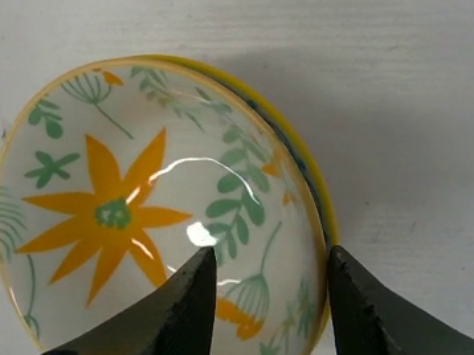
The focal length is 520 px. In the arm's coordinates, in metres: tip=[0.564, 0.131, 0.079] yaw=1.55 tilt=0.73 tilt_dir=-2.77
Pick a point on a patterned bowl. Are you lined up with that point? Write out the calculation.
Patterned bowl: pixel (148, 159)
Where the gripper would land if lowered straight down: (324, 199)
Error right in the picture ≈ -0.062 m
Error up in the picture ≈ 0.018 m
Picture right, in the arm's axes = (cos(yaw), sin(yaw)) = (cos(1.55), sin(1.55)) = (0.021, 1.000)
Picture up, in the arm's axes = (-sin(yaw), cos(yaw)) = (-1.000, 0.021)
Move = error right * picture right + error up * picture up = -0.062 * (0.021, 1.000) + 0.018 * (-1.000, 0.021) = (-0.019, -0.062) m
New position = tip + move = (0.564, 0.131) + (-0.019, -0.062) = (0.545, 0.069) m
Length of the move = sqrt((-0.019)^2 + (-0.062)^2) = 0.065 m
Lined up (within 0.02 m)? 0.065 >= 0.02, so no
